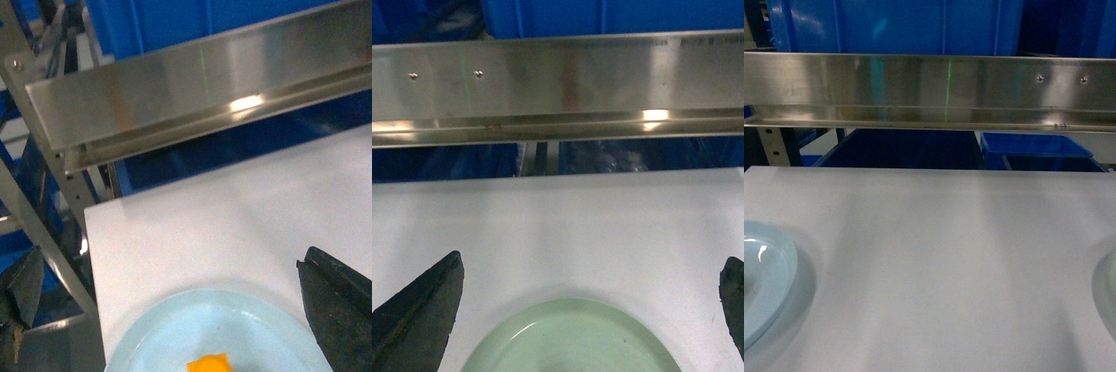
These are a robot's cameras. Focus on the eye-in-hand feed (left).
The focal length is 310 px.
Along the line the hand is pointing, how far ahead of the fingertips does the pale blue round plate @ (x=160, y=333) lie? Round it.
4in

